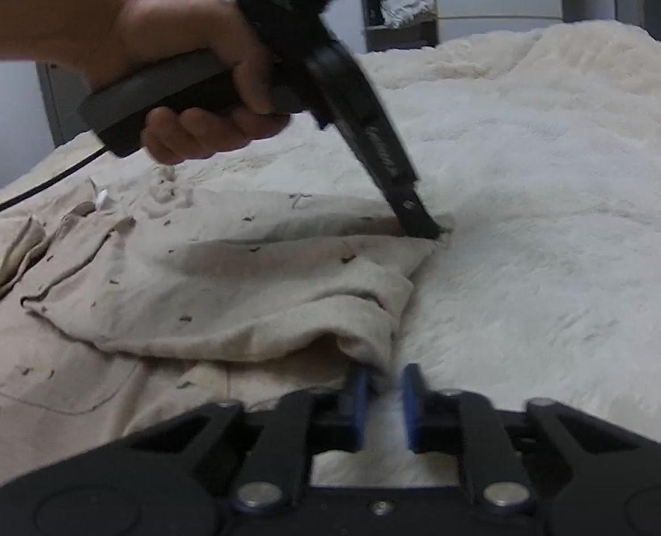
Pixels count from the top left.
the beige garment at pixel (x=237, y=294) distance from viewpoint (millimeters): 228
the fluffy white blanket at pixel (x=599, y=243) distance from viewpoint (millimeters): 199
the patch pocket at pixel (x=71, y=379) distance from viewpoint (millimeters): 189
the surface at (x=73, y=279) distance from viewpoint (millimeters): 282
